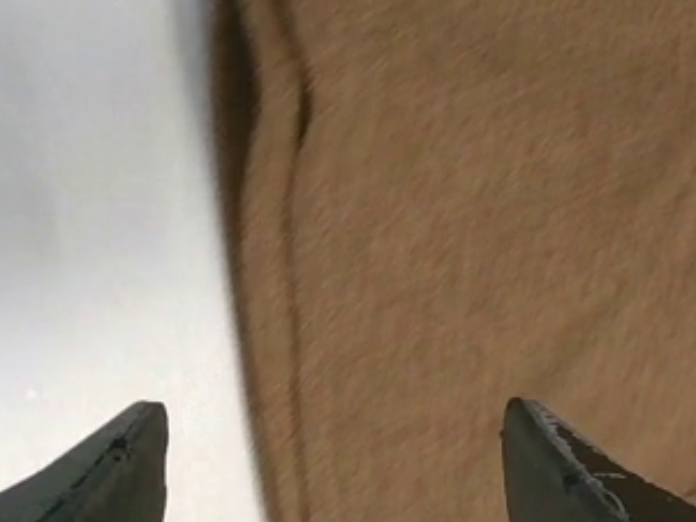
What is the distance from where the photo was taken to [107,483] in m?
0.110

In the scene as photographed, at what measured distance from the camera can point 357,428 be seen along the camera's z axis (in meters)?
0.228

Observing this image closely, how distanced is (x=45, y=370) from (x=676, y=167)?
19.0cm

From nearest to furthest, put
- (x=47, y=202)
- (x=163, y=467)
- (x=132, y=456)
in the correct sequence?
(x=132, y=456) → (x=163, y=467) → (x=47, y=202)

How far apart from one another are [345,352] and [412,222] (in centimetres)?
3.5

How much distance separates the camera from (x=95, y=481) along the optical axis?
107 millimetres

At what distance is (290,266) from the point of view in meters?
0.200

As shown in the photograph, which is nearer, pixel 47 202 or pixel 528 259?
pixel 47 202

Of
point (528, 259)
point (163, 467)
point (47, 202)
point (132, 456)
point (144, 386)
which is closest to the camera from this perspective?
point (132, 456)

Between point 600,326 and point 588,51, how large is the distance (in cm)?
8.7

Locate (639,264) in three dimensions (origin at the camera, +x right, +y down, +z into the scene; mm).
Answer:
(89, 0, 277)

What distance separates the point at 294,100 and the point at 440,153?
0.044 m

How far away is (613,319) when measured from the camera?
0.279 m

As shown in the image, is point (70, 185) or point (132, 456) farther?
point (70, 185)

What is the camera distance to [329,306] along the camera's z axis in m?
0.209

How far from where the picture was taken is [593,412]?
29.0cm

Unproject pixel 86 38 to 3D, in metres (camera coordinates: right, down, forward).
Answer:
(-0.046, -0.040, 0.161)

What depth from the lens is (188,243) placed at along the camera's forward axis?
188mm

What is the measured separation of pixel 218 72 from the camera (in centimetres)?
17.7

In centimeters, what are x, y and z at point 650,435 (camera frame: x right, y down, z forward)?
(10.7, 6.1, 31.8)

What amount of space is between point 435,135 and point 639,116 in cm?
7.6

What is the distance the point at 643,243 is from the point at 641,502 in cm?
18.9

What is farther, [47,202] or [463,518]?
[463,518]
